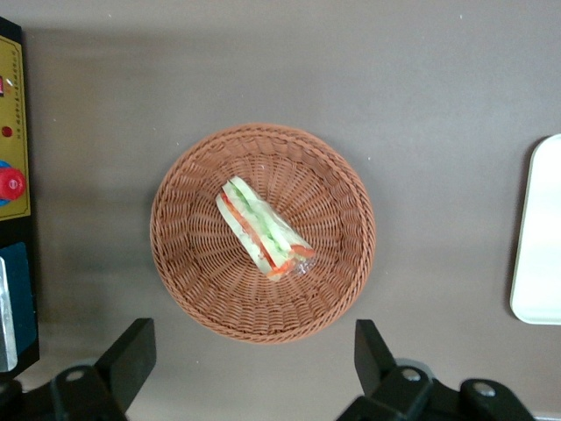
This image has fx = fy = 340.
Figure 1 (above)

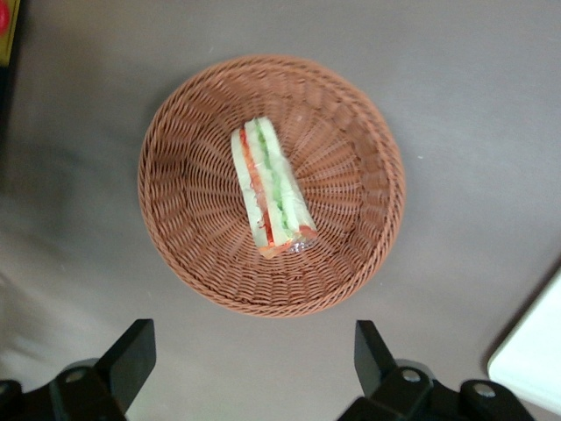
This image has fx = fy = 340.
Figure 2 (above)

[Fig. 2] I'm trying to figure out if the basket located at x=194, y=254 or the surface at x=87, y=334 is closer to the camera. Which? That's the basket located at x=194, y=254.
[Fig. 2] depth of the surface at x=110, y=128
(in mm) It's 423 millimetres away.
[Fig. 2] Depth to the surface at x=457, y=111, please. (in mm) About 368 millimetres.
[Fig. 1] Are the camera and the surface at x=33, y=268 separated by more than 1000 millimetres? nope
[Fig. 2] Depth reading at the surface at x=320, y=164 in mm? 388 millimetres.
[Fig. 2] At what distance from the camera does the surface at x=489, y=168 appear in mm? The camera is 381 millimetres from the surface at x=489, y=168.
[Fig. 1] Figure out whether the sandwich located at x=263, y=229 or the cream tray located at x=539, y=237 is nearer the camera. It looks like the sandwich is nearer.
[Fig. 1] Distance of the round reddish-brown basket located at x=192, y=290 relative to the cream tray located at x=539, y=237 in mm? I get 485 millimetres.
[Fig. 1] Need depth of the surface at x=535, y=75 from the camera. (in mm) The camera is 434 millimetres from the surface at x=535, y=75.
